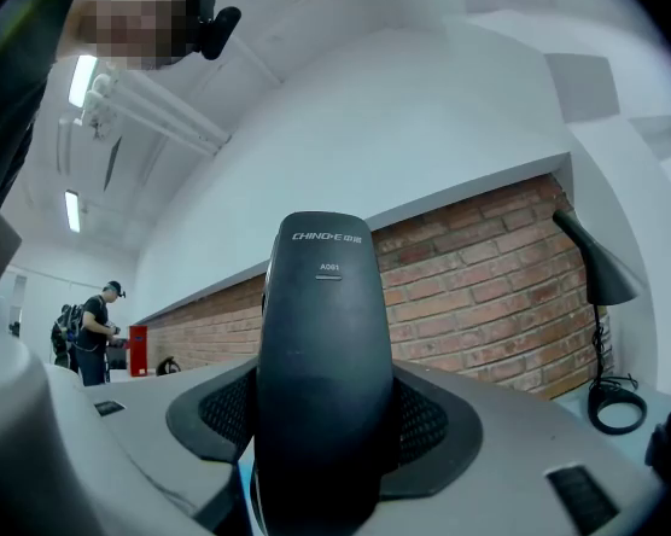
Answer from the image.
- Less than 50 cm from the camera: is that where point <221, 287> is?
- no
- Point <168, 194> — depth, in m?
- 2.030 m
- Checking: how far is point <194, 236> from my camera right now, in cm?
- 113.5 cm
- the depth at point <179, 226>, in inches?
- 56.3 in
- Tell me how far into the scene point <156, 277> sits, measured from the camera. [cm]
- 159.4 cm
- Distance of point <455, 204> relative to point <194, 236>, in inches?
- 62.0 in
